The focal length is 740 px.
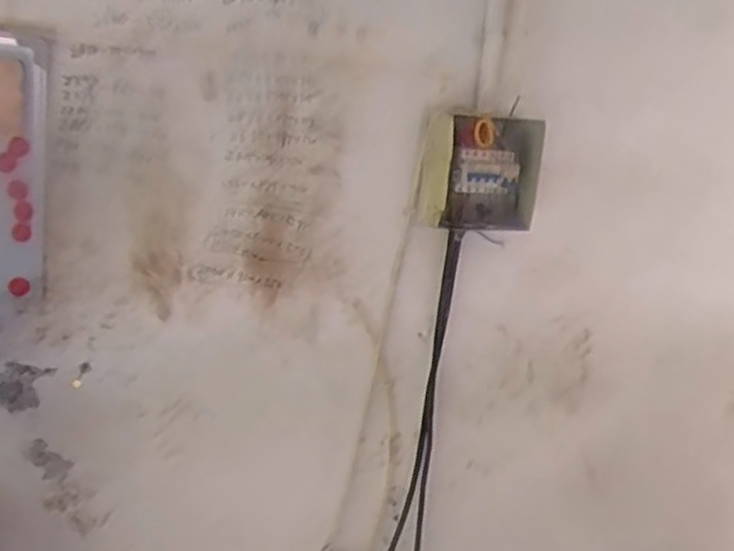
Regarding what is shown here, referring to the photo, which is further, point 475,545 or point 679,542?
point 679,542

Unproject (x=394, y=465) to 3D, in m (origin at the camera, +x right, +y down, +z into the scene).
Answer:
(0.054, 0.369, 1.433)

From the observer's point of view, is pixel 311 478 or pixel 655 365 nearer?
pixel 311 478

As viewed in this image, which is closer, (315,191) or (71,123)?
(71,123)

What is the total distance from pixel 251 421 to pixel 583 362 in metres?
0.72

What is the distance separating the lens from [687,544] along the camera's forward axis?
181.8cm

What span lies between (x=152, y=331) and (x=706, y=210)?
120.9cm

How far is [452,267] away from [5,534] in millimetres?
862

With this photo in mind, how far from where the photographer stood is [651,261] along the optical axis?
1.60 meters

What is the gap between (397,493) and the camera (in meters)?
1.44

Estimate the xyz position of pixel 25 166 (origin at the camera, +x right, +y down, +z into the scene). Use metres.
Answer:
(-0.482, -0.154, 1.040)

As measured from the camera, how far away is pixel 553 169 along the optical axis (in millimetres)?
1451

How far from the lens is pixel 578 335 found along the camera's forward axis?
61.53 inches

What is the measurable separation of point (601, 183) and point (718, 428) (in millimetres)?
693

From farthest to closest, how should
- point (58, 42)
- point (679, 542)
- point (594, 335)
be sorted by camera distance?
point (679, 542), point (594, 335), point (58, 42)

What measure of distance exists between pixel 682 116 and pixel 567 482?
82.6 cm

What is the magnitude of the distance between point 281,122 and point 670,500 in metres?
1.27

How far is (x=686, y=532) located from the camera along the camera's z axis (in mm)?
1802

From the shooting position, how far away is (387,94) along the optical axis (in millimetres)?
1301

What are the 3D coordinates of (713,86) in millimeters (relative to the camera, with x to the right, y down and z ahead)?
(747, -408, 1593)

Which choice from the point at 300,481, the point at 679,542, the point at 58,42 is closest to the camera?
the point at 58,42

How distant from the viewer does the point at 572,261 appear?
1.52m

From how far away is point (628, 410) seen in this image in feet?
5.39
